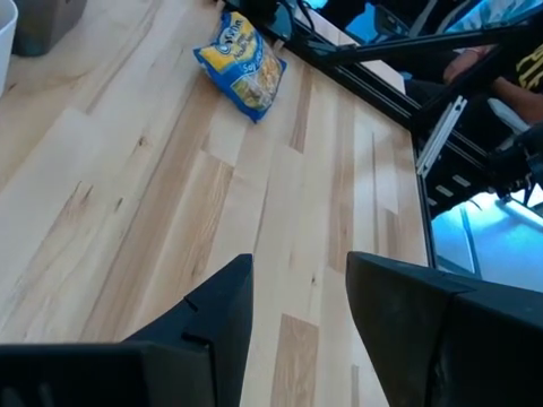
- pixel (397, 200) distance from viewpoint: 0.58 m
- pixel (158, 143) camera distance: 0.38 m
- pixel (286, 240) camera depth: 0.41 m
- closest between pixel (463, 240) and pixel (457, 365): pixel (457, 365)
